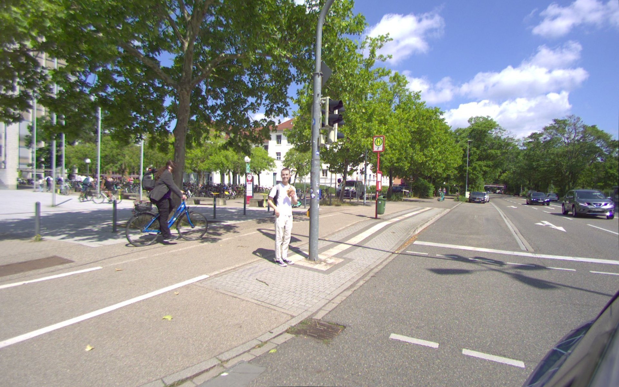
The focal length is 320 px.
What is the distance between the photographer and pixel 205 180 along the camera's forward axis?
49612 millimetres

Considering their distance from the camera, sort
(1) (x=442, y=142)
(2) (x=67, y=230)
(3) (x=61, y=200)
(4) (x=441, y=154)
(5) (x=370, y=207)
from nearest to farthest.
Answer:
(2) (x=67, y=230) → (5) (x=370, y=207) → (3) (x=61, y=200) → (4) (x=441, y=154) → (1) (x=442, y=142)

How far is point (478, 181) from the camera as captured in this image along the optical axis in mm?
50420

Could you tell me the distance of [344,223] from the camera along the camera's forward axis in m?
11.1

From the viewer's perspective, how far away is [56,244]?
21.7ft

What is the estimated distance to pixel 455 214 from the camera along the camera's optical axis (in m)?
18.6

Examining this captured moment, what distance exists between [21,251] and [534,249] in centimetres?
1175

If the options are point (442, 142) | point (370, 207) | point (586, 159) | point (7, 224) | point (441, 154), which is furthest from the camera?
point (586, 159)

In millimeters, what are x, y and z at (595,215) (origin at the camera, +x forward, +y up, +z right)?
(20028, -1532, 18161)

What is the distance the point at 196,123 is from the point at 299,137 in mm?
8276

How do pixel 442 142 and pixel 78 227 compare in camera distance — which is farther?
pixel 442 142

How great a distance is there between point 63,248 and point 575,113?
7784cm

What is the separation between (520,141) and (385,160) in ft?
147

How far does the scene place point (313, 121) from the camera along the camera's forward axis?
6.55 metres

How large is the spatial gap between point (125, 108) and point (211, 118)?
3517mm

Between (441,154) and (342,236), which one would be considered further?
(441,154)

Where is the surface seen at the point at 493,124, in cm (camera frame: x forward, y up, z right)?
(6054, 1186, 3555)

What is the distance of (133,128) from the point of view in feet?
44.1

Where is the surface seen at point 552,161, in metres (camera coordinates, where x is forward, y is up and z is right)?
(66.05, 5.66, 50.95)

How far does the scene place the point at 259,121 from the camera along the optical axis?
40.9 ft

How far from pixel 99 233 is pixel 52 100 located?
4.59 m

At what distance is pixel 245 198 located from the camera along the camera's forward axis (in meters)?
13.0
